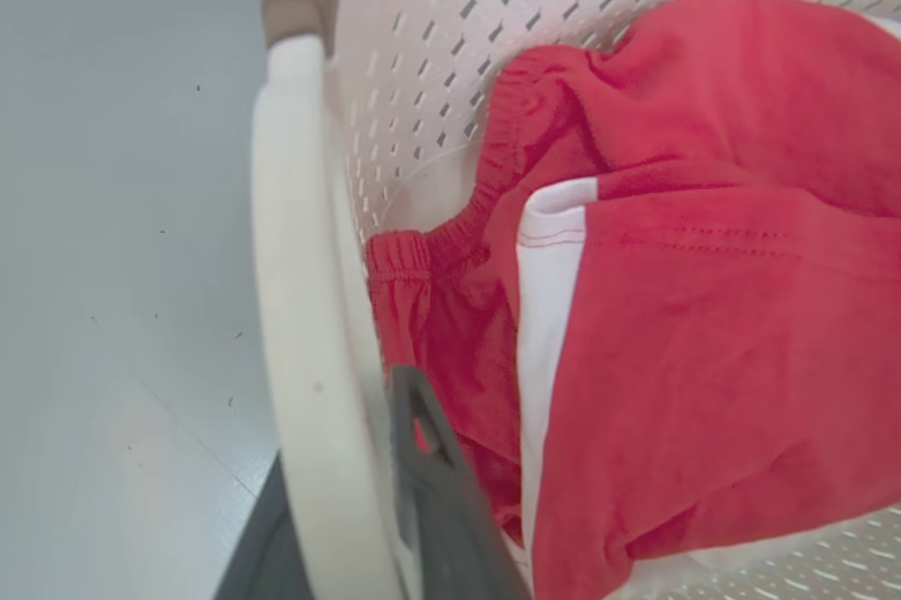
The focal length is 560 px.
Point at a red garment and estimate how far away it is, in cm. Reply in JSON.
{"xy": [793, 279], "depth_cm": 13.8}
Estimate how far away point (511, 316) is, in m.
0.172
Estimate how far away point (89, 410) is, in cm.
20.9
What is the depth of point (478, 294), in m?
0.178
